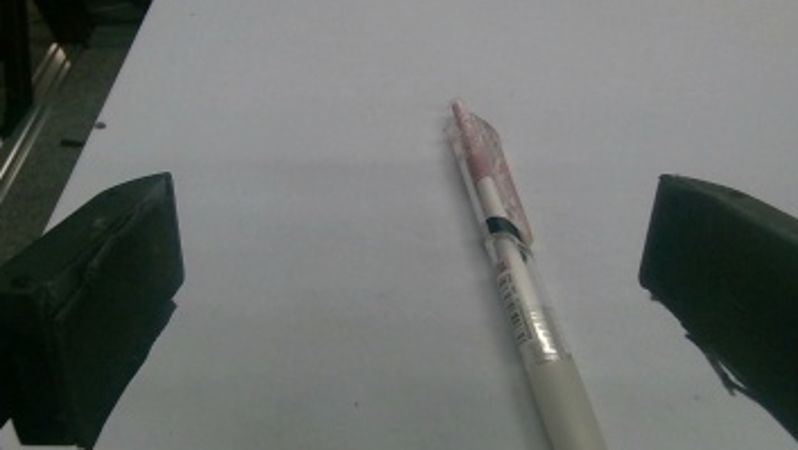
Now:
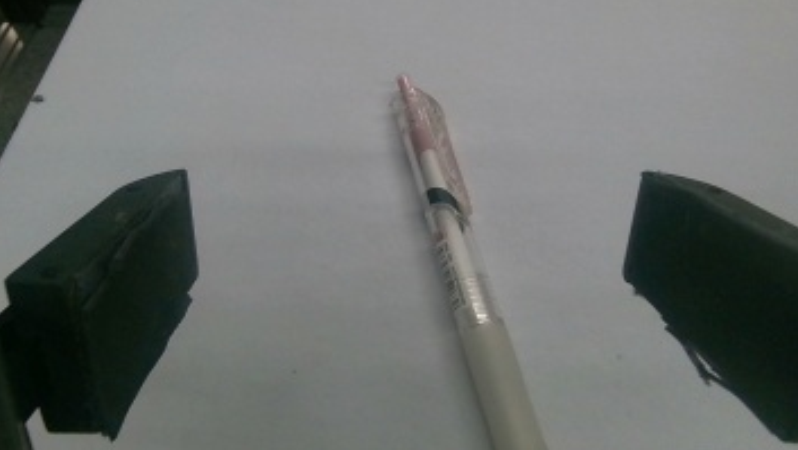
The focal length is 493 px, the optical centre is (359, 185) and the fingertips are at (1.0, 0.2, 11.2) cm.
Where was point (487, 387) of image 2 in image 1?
[557, 427]
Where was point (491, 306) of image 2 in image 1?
[559, 340]
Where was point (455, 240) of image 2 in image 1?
[518, 272]
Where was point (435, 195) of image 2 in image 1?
[495, 224]
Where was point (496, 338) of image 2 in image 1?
[565, 375]
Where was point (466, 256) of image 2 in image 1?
[530, 289]
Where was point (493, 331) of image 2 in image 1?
[562, 368]
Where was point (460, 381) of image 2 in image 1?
[527, 419]
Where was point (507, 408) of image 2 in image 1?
out of view
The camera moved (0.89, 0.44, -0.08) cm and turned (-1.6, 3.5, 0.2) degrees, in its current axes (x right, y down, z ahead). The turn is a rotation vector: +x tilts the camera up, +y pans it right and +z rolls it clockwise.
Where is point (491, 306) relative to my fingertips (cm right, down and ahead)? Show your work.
In image 1: (559, 340)
Lens distortion: small
Corrected for the turn = (559, 340) rotated by (1.6, -3.5, -0.2) degrees = (524, 321)
Disparity in x = 524 - 491 = 33 px
Pixels from centre = 524 - 359 = 165 px
Depth = (focal length * move right - pixels from centre * move ahead) / disparity = (493 * 0.89 - 165 * (-0.08)) / 33 = (438.77 - (-13.2)) / 33 = 451.97 / 33 = 13.7 cm
Right of the camera = (x - centre x) * depth / focal length = (491 - 359) * 13.7 / 493 = 3.7 cm
Down from the camera = (y - centre y) * depth / focal length = (306 - 185) * 13.7 / 493 = 3.4 cm
From the fingertips = (right, down, depth) - fingertips = (3.7, 3.4, 13.7) - (1.0, 0.2, 11.2) = (2.7, 3.2, 2.5) cm
Would the fingertips close on that exact spot? no
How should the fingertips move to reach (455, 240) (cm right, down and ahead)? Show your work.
In image 1: (518, 272)
Lens distortion: small
Corrected for the turn = (518, 272) rotated by (1.6, -3.5, -0.2) degrees = (485, 256)
Disparity in x = 485 - 455 = 30 px
Pixels from centre = 485 - 359 = 126 px
Depth = (focal length * move right - pixels from centre * move ahead) / disparity = (493 * 0.89 - 126 * (-0.08)) / 30 = (438.77 - (-10.08)) / 30 = 448.85 / 30 = 15.0 cm
Right of the camera = (x - centre x) * depth / focal length = (455 - 359) * 15.0 / 493 = 2.9 cm
Down from the camera = (y - centre y) * depth / focal length = (240 - 185) * 15.0 / 493 = 1.7 cm
From the fingertips = (right, down, depth) - fingertips = (2.9, 1.7, 15.0) - (1.0, 0.2, 11.2) = (1.9, 1.5, 3.8) cm
Would the fingertips close on that exact spot? no
